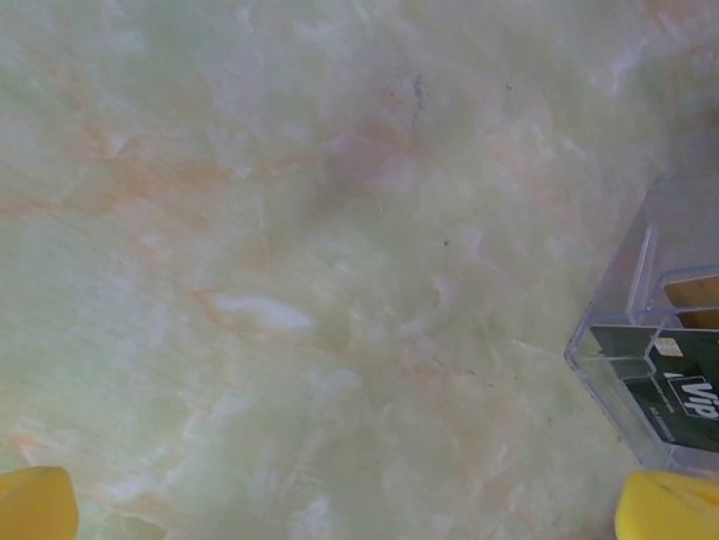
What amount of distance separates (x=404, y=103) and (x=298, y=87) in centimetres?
3.9

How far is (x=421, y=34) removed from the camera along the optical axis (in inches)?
7.20

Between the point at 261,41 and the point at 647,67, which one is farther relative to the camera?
the point at 647,67

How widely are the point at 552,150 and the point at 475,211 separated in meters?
0.05

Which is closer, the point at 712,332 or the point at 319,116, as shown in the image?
the point at 319,116

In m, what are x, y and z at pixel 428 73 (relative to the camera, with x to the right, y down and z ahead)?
(0.023, -0.065, 0.185)

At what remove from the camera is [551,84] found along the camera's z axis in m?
0.22

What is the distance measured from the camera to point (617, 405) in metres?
0.25

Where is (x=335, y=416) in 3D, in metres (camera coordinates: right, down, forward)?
(-0.007, 0.044, 0.162)

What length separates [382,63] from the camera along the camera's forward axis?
0.570 ft

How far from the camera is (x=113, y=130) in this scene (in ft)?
0.42

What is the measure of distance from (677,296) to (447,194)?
109mm

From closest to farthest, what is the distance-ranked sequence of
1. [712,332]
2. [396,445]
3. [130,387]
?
[130,387]
[396,445]
[712,332]

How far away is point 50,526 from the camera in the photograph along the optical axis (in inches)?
3.29

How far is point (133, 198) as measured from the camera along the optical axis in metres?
0.13

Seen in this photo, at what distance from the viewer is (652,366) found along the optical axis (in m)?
0.23

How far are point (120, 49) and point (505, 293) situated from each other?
0.15 meters

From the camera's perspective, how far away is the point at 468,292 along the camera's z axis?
19.5 cm

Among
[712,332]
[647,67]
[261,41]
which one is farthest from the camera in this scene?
[647,67]

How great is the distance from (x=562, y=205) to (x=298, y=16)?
5.09 inches

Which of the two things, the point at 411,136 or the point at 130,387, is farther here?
the point at 411,136

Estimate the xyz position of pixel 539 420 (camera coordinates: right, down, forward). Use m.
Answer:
(0.072, 0.060, 0.217)

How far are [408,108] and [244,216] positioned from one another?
6.9 cm
